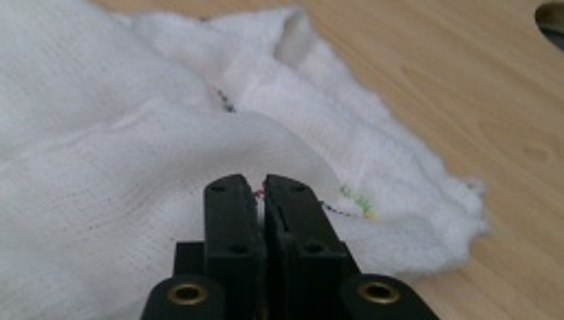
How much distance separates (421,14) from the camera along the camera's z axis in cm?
24.6

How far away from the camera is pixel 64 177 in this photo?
0.09 m

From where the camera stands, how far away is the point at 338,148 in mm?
173

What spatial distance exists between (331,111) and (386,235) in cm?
5.1

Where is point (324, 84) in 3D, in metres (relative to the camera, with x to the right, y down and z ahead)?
(0.016, -0.029, 0.191)

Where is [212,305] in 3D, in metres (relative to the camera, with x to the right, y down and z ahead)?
(-0.010, 0.020, 0.065)

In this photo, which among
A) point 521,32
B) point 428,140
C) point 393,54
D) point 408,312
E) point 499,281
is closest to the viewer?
point 408,312

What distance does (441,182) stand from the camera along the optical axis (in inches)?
6.99

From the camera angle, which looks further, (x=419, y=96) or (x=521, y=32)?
(x=521, y=32)

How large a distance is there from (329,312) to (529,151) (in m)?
0.16

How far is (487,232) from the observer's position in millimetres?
176

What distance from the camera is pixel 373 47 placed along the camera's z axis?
22.3 centimetres

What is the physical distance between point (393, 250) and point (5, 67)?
0.11 meters

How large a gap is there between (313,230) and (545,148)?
160 mm

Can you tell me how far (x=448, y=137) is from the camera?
0.20m

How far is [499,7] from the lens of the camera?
26.4 cm

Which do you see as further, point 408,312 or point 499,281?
point 499,281

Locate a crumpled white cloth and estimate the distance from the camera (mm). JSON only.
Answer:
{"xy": [36, 171], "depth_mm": 90}
